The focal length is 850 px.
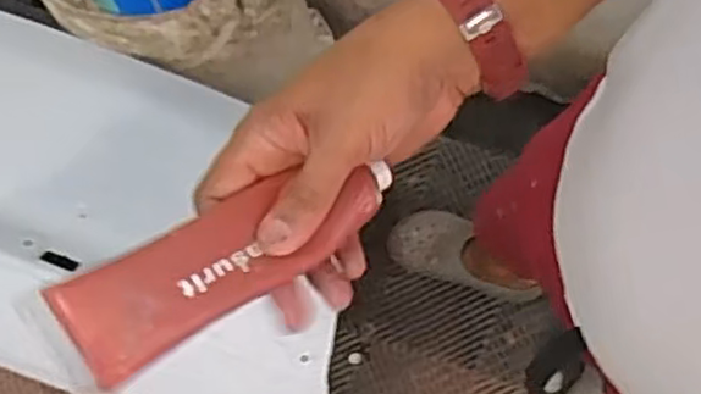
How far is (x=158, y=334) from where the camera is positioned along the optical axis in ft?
1.28

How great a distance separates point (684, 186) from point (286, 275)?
0.19 m

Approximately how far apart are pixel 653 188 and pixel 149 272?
0.23m

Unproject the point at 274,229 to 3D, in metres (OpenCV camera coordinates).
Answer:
(-0.034, 0.015, 0.412)

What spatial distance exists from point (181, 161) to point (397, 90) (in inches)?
31.64

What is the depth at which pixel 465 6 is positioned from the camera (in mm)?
407

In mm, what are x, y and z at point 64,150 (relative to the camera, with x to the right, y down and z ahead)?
(-367, -61, 1206)

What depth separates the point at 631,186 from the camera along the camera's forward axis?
41.0 cm

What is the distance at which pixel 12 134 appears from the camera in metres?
1.24

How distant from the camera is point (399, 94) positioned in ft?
1.32

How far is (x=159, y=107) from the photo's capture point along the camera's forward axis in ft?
3.87

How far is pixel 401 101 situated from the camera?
15.81 inches

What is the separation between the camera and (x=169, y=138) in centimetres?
117.0

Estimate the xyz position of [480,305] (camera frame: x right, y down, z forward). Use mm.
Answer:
(230, 191, 1483)

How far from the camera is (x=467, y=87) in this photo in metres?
0.43

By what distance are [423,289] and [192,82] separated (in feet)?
1.78
